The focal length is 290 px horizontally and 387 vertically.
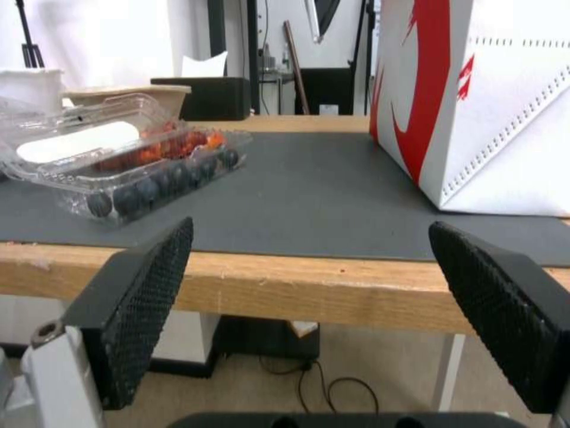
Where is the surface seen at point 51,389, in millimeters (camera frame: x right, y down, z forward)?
(-47, 27, 58)

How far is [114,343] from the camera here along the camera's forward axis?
0.068m

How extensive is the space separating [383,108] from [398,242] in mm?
222

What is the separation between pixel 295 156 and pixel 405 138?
0.149 meters

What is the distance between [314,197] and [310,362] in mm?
1017

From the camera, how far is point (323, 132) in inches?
21.74

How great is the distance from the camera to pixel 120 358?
0.235 ft

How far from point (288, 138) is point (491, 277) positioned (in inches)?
17.31

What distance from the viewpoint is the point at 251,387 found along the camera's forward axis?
108.8 centimetres

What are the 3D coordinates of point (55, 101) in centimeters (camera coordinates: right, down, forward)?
(-38.4, -14.0, 47.7)

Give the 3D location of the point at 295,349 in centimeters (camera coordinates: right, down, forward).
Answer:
(4.5, 41.9, 117.8)

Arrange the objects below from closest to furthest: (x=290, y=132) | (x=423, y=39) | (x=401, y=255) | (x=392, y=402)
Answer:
(x=401, y=255) < (x=423, y=39) < (x=290, y=132) < (x=392, y=402)

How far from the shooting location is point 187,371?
1136 mm

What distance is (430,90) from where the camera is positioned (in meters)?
0.247

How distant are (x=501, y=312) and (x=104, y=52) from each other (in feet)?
3.073

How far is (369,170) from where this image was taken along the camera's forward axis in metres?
0.343

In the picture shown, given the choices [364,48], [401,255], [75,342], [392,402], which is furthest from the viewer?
[364,48]

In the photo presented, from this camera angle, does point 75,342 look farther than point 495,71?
No

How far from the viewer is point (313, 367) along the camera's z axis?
1160 mm

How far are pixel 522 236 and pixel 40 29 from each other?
1075mm

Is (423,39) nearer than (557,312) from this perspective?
No

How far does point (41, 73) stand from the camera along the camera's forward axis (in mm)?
444
